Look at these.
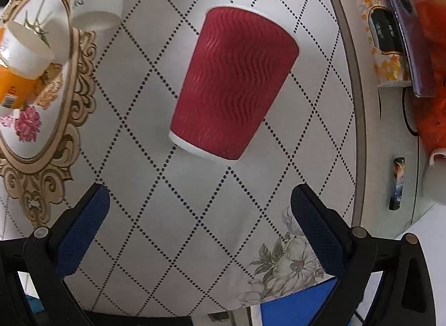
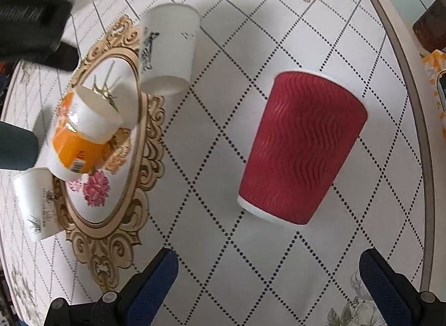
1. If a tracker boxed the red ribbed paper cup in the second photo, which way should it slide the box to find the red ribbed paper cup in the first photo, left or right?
left
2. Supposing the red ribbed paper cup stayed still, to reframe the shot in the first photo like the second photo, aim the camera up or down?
up
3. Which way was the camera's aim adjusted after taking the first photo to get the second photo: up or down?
up
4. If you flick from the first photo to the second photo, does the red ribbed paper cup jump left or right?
right
